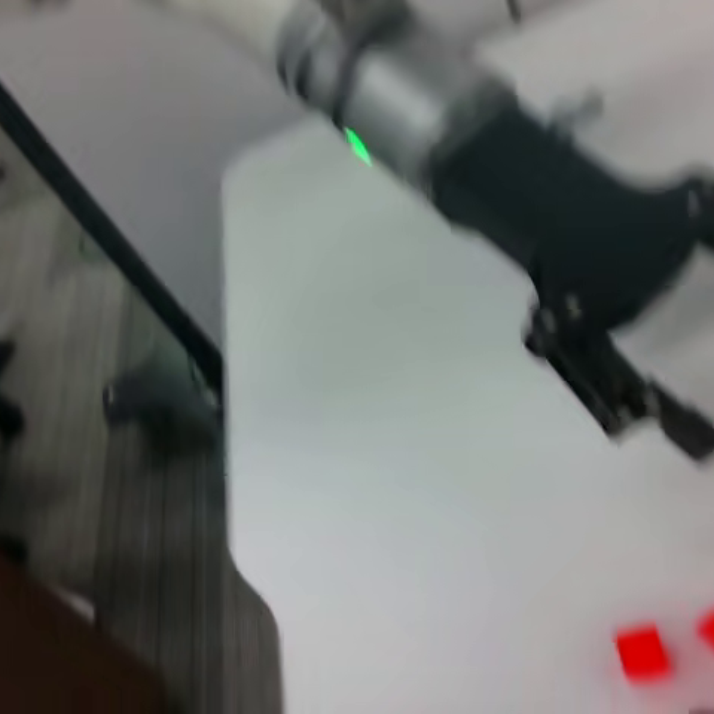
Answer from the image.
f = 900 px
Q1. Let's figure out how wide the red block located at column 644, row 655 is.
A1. approximately 1.5 centimetres

